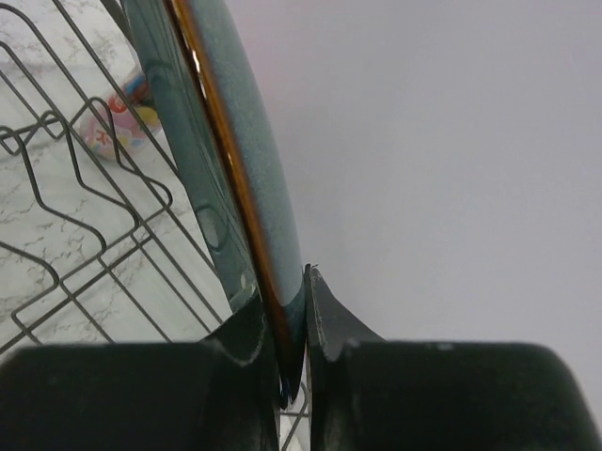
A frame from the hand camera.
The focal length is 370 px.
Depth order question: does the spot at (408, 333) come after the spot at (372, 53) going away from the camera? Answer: Yes.
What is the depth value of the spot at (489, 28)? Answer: About 7.5 inches.
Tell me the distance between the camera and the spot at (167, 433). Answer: About 1.2 inches.
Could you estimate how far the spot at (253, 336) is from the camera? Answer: About 3.2 inches.
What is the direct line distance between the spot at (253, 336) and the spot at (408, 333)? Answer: About 8.6 inches.
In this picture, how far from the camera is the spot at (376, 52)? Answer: About 8.9 inches.
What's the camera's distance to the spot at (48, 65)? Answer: About 11.6 inches.
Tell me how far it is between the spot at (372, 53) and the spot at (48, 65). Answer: About 10.2 inches.
